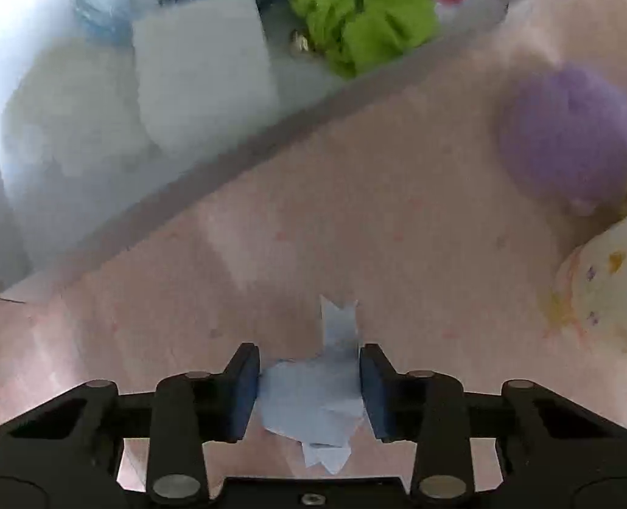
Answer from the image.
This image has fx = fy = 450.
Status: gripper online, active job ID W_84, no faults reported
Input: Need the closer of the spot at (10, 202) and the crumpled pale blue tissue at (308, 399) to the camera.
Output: the crumpled pale blue tissue
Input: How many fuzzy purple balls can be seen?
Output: Just one
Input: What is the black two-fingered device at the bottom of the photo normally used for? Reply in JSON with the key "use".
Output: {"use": "gripping and picking up objects"}
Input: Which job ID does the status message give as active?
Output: W_84
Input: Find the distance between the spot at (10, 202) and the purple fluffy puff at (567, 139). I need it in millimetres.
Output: 278 mm
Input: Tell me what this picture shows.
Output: A black gripper holds a crumpled pale piece of paper or tissue over a pinkish surface, with a pale container of items at the upper left and a fuzzy purple ball at the right.
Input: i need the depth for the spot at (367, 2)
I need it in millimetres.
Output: 178 mm
